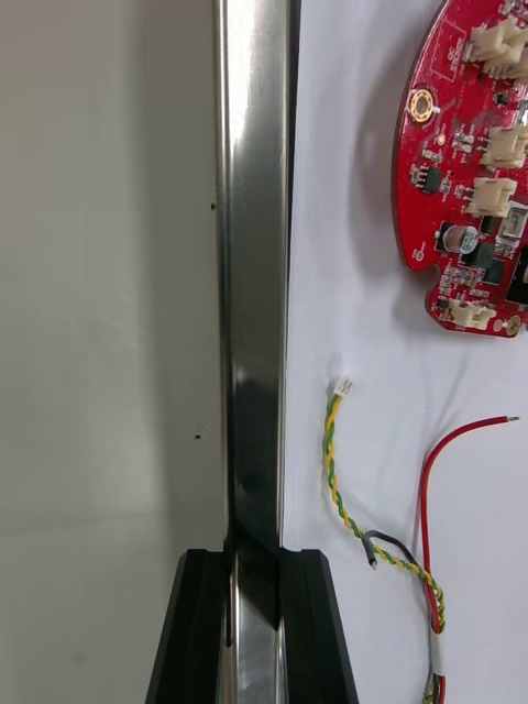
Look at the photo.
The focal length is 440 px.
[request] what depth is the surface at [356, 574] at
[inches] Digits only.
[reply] 7.0
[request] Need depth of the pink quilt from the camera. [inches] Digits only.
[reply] Not found.
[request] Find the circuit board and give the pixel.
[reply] [468, 165]
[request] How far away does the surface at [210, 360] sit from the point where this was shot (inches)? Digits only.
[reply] 5.2
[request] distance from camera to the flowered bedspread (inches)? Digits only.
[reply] No flowered bedspread in view.
